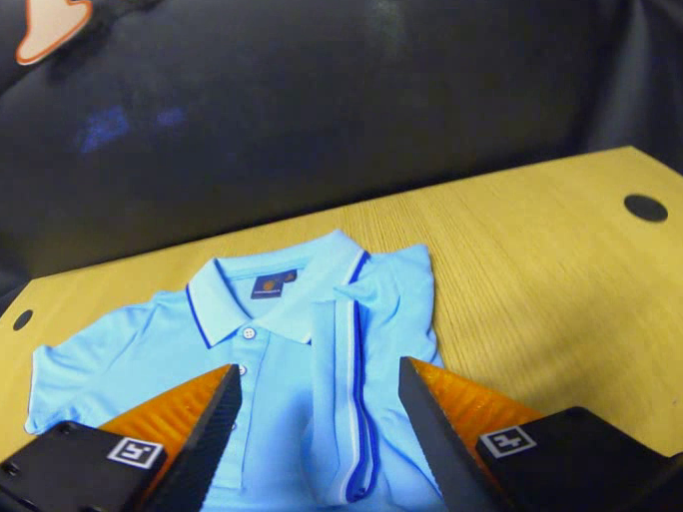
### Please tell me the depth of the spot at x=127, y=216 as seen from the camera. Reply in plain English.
As far as I can tell, the spot at x=127, y=216 is 32.3 cm from the camera.

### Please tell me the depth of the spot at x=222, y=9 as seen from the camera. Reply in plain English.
As far as I can tell, the spot at x=222, y=9 is 18.7 cm from the camera.

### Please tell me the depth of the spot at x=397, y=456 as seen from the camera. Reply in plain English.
As far as I can tell, the spot at x=397, y=456 is 13.2 cm from the camera.

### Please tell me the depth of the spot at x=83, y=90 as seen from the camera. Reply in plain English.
As far as I can tell, the spot at x=83, y=90 is 20.6 cm from the camera.

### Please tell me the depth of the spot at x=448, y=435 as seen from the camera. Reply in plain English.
As far as I can tell, the spot at x=448, y=435 is 8.4 cm from the camera.

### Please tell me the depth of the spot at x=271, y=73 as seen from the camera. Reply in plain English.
As far as I can tell, the spot at x=271, y=73 is 24.1 cm from the camera.

